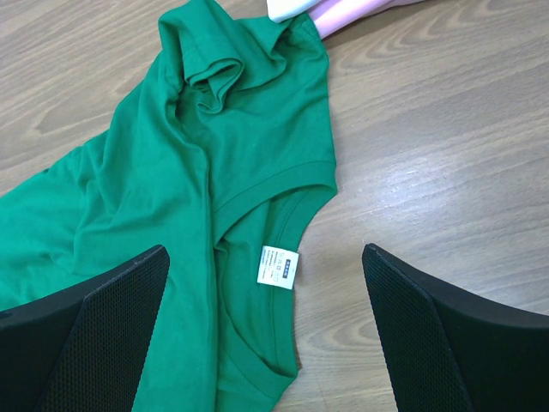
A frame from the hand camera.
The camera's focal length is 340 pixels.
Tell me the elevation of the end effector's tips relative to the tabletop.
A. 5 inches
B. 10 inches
A. 5 inches
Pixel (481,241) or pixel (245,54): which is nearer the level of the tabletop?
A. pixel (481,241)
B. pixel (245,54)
A. pixel (481,241)
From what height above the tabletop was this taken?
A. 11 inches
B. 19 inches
A. 11 inches
